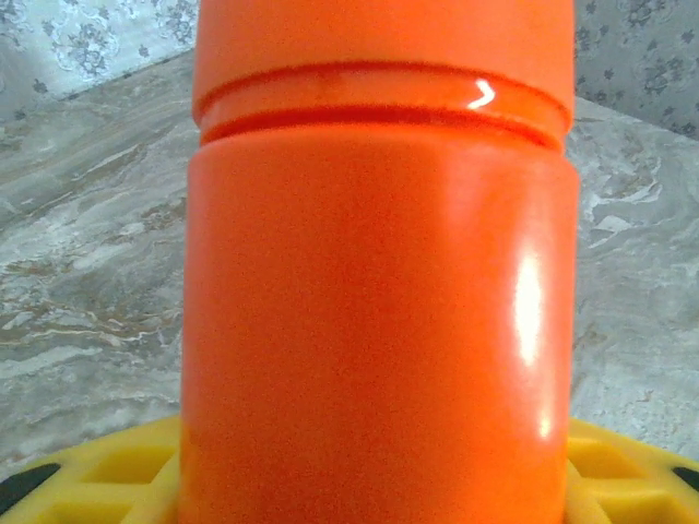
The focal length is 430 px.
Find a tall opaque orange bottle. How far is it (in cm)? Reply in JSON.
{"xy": [384, 185], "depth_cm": 4.5}
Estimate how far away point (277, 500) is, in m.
0.049
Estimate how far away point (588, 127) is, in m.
0.493
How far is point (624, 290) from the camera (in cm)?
33.0
